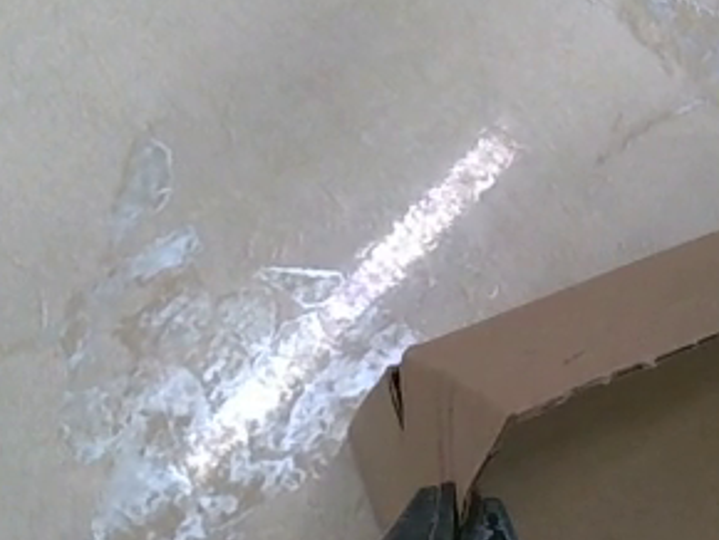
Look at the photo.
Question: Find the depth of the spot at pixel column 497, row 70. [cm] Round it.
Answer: 31 cm.

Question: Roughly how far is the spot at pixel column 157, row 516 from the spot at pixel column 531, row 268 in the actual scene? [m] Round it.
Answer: 0.13 m.

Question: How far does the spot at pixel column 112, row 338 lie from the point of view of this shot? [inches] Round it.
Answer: 11 in.

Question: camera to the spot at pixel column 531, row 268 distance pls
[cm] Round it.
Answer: 29 cm.

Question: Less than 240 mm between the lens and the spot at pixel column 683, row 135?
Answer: Nope.

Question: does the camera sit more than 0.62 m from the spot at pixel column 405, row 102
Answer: Nope.

